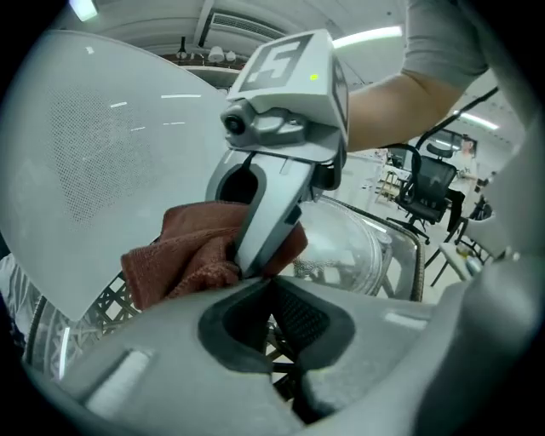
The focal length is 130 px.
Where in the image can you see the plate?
[362, 251]

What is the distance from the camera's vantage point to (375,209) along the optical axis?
68.93 inches

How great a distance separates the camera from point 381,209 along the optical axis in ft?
5.867
